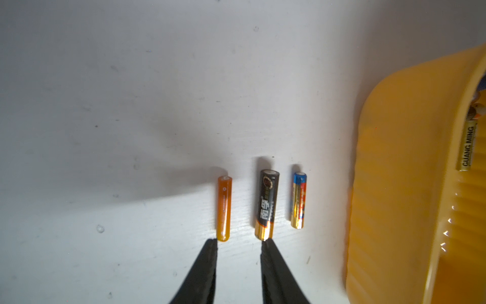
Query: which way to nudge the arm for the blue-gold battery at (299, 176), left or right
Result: right
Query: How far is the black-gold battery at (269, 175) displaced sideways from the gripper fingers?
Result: 0.020 meters to the right
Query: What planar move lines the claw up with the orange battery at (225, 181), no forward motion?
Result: 0.011 meters to the left, then 0.017 meters up
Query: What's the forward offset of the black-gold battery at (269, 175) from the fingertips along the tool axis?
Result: 0.037 meters
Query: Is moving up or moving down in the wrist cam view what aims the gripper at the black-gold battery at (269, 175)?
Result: up
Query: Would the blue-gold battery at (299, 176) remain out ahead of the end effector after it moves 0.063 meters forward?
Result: nope
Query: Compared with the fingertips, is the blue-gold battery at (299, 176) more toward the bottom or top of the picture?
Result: top
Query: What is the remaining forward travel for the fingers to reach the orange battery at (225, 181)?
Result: 0.033 meters
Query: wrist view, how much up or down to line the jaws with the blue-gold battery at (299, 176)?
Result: 0.011 meters up
